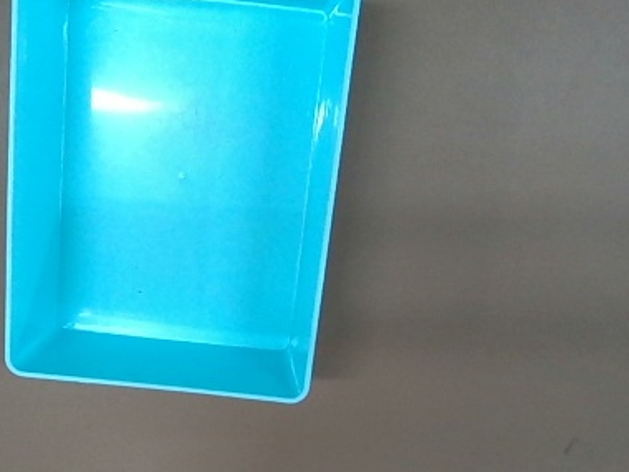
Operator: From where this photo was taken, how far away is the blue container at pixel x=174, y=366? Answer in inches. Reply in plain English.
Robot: The camera is separated from the blue container at pixel x=174, y=366 by 20.9 in.
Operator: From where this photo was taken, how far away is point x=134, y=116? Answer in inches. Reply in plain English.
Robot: The camera is separated from point x=134, y=116 by 21.8 in.
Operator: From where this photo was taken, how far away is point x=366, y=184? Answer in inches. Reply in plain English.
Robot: The camera is separated from point x=366, y=184 by 23.0 in.
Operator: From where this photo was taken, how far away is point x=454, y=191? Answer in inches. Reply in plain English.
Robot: The camera is separated from point x=454, y=191 by 23.4 in.
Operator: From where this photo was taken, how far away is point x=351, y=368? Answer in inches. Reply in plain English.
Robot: The camera is separated from point x=351, y=368 by 23.9 in.
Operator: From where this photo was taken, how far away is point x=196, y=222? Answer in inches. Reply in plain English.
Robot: The camera is separated from point x=196, y=222 by 22.5 in.
